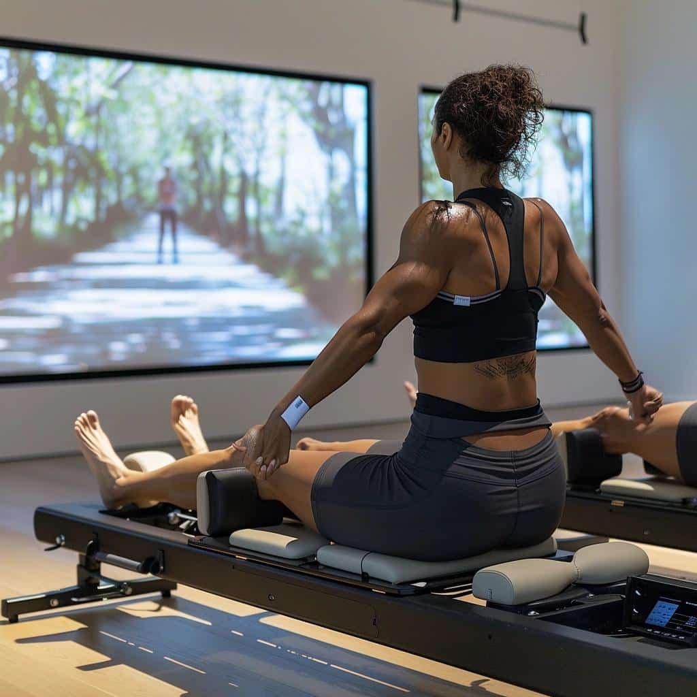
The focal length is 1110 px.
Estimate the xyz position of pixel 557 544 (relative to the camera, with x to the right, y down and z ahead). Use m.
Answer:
(0.43, 0.41, 2.32)

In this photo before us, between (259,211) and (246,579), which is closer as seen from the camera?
(246,579)

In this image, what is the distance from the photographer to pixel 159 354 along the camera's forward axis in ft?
19.6

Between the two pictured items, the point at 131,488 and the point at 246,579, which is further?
the point at 131,488

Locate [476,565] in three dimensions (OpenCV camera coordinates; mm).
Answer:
(234, 399, 2045)

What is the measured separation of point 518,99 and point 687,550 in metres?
1.31

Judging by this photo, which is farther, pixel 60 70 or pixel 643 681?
pixel 60 70

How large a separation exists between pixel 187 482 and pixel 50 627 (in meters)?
0.52

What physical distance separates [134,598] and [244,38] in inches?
160

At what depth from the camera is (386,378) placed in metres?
6.92

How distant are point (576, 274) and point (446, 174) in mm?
342

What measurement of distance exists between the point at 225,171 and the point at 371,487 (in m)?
4.43

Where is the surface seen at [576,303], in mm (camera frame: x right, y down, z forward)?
(459, -91, 2240)

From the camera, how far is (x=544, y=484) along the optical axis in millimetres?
2021

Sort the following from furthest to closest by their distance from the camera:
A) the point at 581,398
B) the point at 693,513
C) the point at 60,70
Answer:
the point at 581,398, the point at 60,70, the point at 693,513

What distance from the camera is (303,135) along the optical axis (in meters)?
6.53

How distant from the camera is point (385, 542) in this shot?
80.0 inches

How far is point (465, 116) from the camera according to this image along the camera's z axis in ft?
6.48

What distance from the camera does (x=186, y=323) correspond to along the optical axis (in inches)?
239

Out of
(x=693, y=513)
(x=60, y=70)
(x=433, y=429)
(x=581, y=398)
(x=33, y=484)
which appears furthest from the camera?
(x=581, y=398)

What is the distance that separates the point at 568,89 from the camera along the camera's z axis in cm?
784

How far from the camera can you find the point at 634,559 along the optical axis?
6.86ft

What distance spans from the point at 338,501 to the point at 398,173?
5070 millimetres
